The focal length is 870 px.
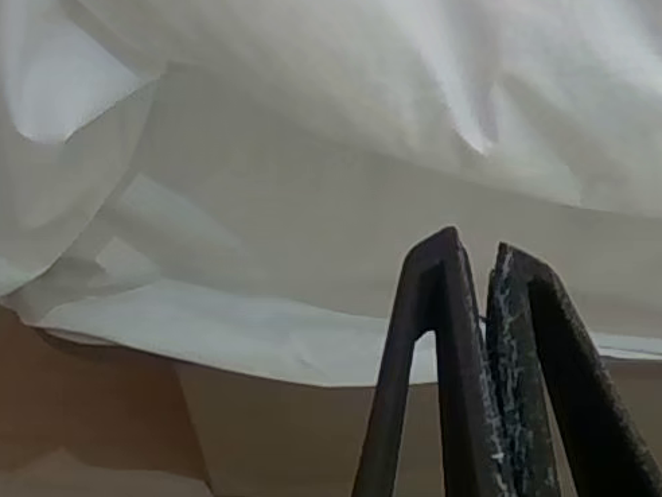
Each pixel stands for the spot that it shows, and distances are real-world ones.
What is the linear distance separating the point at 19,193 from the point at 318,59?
191 mm

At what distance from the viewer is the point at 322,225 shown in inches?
21.88

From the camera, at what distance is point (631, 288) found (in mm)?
502

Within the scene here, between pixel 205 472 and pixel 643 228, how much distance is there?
59.5 centimetres

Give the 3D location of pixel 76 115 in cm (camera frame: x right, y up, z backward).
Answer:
(-12.4, 6.5, -45.2)

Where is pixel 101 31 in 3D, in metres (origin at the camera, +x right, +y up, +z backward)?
(-0.112, 0.106, -0.453)

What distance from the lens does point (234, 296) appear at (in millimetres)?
615

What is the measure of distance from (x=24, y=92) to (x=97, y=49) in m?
0.042

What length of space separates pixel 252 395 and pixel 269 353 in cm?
17.7

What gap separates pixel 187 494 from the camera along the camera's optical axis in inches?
34.69

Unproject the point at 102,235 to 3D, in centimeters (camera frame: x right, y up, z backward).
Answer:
(-14.8, 0.7, -59.3)

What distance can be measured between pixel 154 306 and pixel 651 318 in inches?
13.21

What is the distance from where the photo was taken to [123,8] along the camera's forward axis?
0.438 m

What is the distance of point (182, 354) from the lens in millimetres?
600

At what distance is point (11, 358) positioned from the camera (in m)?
1.051

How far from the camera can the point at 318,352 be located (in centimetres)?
57.8

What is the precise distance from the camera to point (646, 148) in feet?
1.349
